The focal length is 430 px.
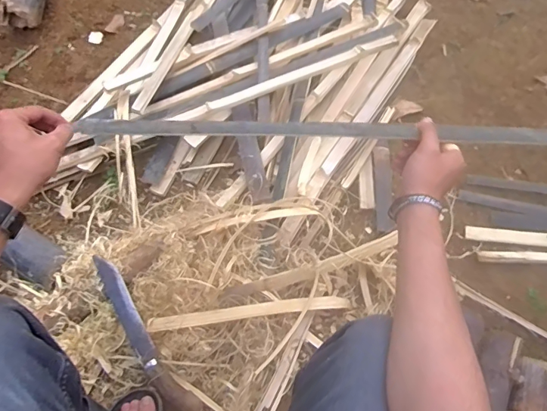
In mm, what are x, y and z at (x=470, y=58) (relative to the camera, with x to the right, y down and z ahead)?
(563, -419, 1233)

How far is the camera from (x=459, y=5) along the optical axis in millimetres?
1361

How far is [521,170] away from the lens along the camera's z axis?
107.3 cm

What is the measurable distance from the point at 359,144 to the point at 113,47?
79.2 centimetres

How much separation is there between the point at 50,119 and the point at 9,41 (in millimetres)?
972

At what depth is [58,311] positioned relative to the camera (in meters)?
0.813

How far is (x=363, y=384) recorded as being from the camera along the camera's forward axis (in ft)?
1.456

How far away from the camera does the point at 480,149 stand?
3.659 feet

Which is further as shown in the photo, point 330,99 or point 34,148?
point 330,99

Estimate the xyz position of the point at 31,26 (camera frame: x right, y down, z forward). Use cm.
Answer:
(-70.0, -51.9, 123.3)

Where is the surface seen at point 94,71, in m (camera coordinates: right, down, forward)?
(-0.506, -0.380, 1.215)

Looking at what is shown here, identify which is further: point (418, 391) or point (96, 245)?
point (96, 245)

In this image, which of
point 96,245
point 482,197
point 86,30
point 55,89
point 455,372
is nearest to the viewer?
point 455,372

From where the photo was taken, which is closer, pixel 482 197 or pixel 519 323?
pixel 519 323

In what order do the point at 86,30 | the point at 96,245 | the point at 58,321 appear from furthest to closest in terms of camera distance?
the point at 86,30
the point at 96,245
the point at 58,321

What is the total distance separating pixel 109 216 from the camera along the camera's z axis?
992 mm

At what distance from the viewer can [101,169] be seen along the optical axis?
1.027m

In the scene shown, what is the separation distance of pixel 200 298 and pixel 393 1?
1.045 meters

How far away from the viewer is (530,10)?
1339 mm

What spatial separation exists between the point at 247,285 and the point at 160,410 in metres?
0.266

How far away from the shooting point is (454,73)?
47.62 inches

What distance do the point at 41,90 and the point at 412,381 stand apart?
1194 millimetres

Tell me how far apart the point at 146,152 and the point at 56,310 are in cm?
42.7
